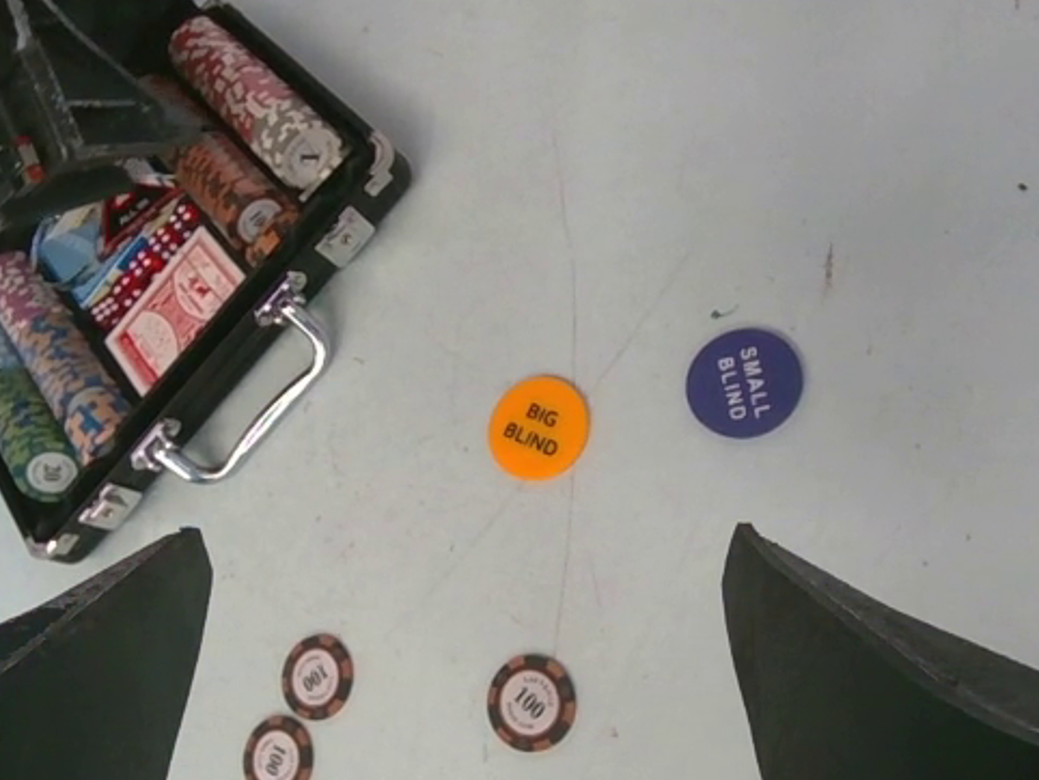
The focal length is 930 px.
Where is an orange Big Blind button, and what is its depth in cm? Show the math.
Pixel: (542, 412)
Edges: (538, 378), (538, 479)
Size in pixels = 479 - 378 = 101 px
True size ≈ 4.8 cm
Depth = focal length * true size / size in pixels = 930 * 4.8 / 101 = 44.2 cm
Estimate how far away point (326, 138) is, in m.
0.485
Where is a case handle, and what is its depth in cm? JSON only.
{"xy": [162, 455], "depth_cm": 49.7}
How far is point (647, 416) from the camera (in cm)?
40.6
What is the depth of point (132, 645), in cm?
11.4
